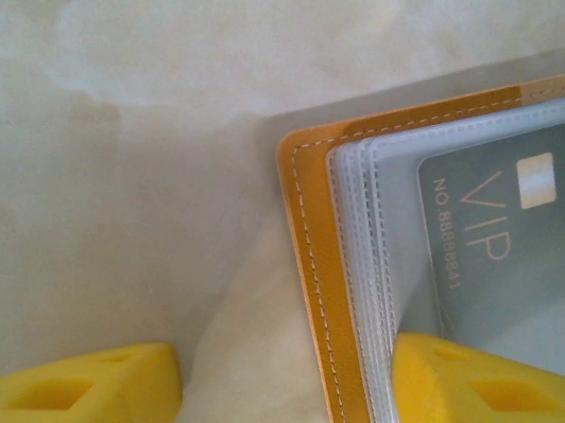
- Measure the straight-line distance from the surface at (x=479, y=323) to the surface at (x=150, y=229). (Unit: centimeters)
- 7.5 cm
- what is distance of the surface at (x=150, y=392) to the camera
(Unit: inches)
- 3.2 in
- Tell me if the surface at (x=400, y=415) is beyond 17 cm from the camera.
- nope
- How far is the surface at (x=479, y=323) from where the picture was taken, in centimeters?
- 9.4 cm
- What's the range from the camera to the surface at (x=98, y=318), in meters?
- 0.087 m
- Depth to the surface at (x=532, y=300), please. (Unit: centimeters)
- 9.7 cm
